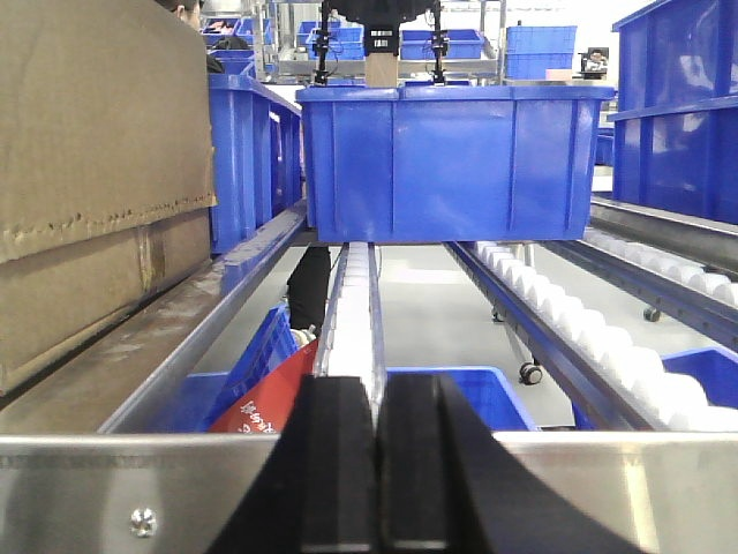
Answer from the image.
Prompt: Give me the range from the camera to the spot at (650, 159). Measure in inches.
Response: 35.6 inches

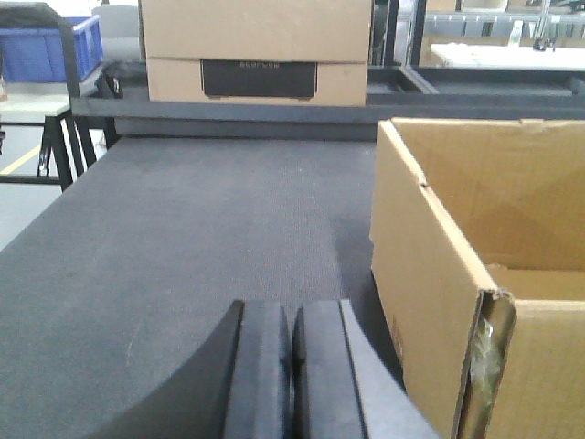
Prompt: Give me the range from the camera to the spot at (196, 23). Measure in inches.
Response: 34.8 inches

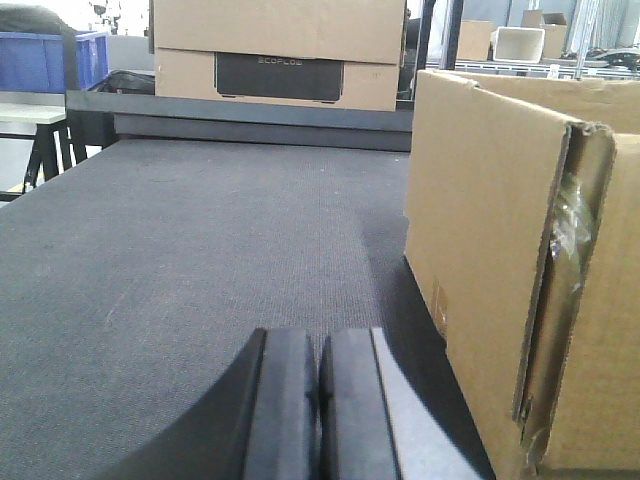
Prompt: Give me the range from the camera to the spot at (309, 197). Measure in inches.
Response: 27.4 inches

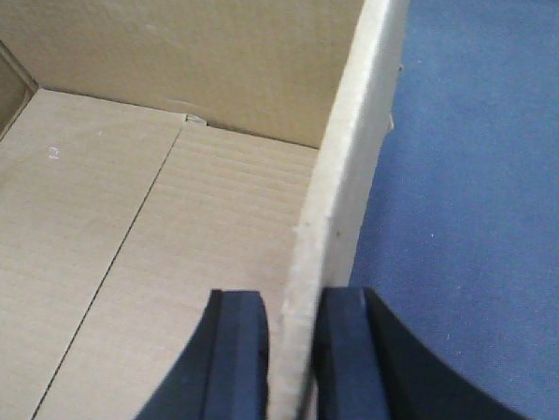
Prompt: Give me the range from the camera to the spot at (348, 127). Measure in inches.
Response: 4.0 inches

